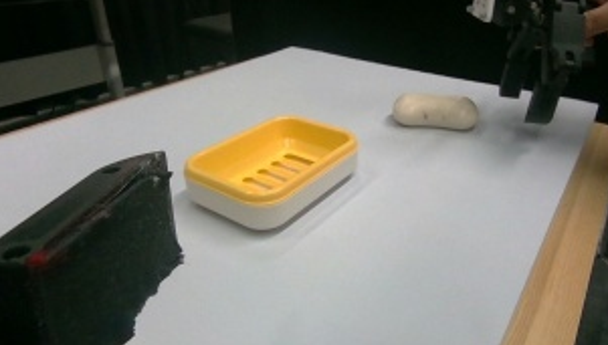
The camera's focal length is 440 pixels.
Can the camera see the soap bar right now?
Yes

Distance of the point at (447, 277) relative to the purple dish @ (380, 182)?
Purple dish not found

Point to the soap dish.
(273, 164)

